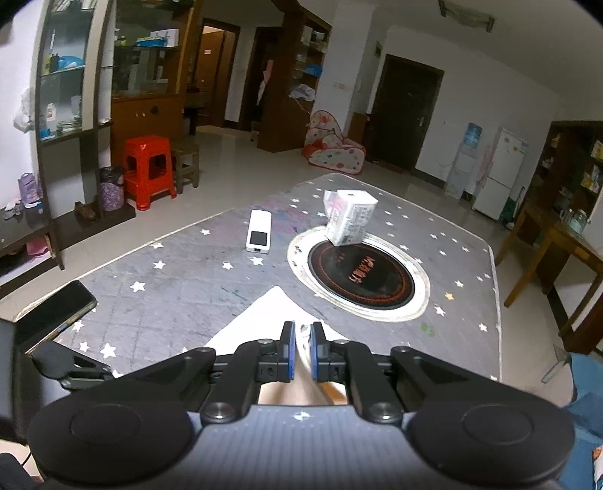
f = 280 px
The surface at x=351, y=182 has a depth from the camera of 1.05 m.
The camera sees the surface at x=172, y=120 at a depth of 2.01 m.
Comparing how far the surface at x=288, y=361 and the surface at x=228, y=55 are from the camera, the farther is the surface at x=228, y=55.
